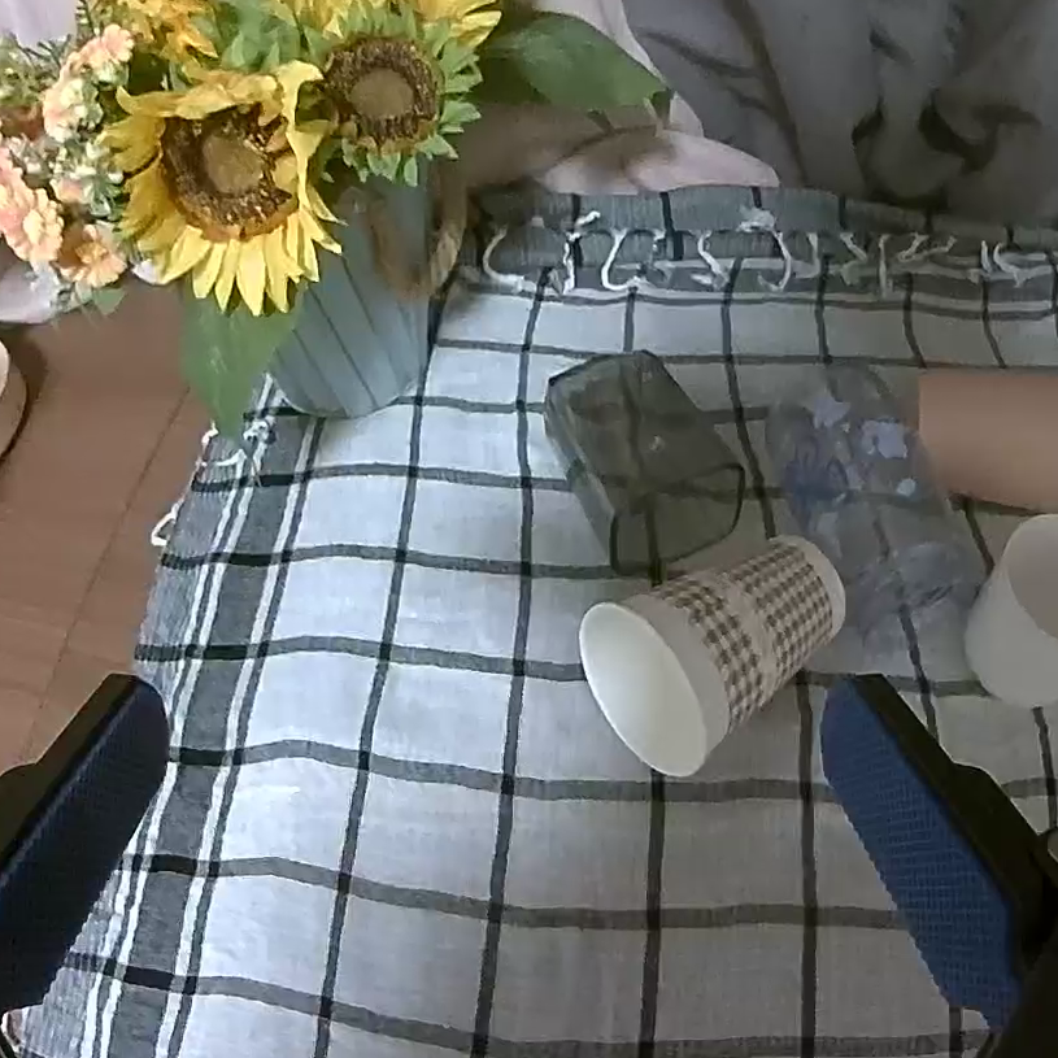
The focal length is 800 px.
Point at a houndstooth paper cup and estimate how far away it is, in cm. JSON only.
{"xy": [712, 657], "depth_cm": 25.5}
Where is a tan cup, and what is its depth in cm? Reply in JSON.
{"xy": [1015, 439], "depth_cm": 32.5}
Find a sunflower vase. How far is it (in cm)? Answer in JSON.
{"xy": [348, 326], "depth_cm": 38.7}
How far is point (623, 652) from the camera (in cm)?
27.8
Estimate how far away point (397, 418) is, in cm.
43.8
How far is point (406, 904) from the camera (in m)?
0.264
